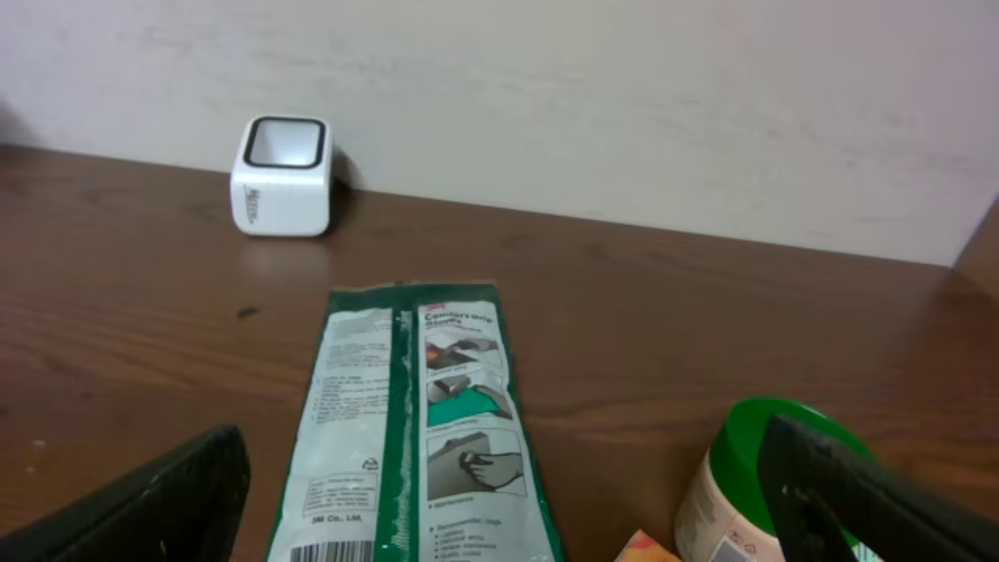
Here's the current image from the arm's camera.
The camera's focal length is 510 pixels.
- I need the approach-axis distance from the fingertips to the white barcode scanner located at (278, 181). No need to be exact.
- 39 cm
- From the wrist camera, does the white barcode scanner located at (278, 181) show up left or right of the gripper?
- left
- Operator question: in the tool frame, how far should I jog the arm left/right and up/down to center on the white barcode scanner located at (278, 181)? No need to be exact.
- left 20 cm; down 4 cm
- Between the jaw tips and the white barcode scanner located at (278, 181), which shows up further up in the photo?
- the white barcode scanner located at (278, 181)
